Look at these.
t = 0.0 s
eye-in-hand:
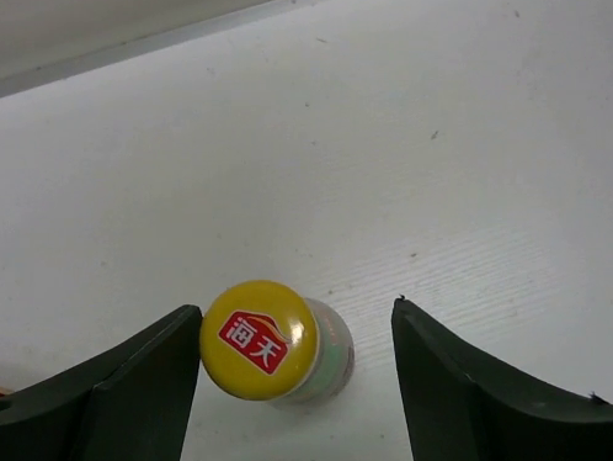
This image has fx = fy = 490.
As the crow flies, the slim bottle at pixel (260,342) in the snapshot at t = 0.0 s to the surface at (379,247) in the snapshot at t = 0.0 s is 21 cm.
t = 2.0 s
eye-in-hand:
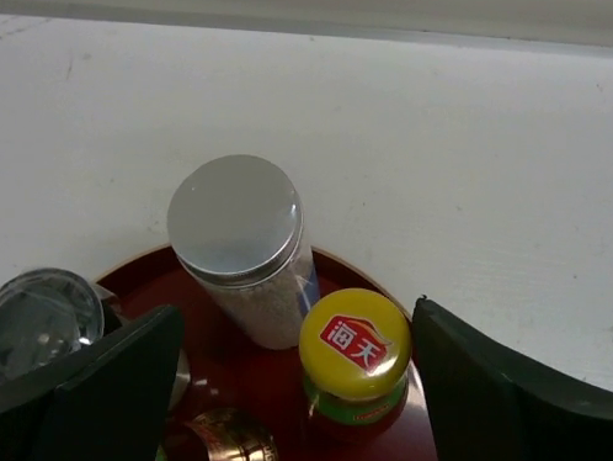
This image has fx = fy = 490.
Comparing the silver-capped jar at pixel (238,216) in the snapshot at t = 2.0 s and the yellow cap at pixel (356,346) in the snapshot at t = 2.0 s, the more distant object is the silver-capped jar.
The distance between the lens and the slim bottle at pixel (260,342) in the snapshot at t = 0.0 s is 13 cm.
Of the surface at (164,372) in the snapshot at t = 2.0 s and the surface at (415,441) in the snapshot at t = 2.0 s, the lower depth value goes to the surface at (164,372) in the snapshot at t = 2.0 s.
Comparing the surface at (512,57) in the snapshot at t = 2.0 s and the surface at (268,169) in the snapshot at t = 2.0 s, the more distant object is the surface at (512,57) in the snapshot at t = 2.0 s.
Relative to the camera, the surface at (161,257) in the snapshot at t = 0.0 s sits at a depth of 34 cm.
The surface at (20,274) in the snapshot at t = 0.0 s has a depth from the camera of 35 cm.
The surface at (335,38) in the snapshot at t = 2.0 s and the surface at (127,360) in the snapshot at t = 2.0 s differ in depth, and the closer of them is the surface at (127,360) in the snapshot at t = 2.0 s.
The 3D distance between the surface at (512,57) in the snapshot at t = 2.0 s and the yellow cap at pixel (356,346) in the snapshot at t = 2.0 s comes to 38 cm.
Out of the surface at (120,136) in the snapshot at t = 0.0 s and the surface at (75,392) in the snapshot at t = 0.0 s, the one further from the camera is the surface at (120,136) in the snapshot at t = 0.0 s.
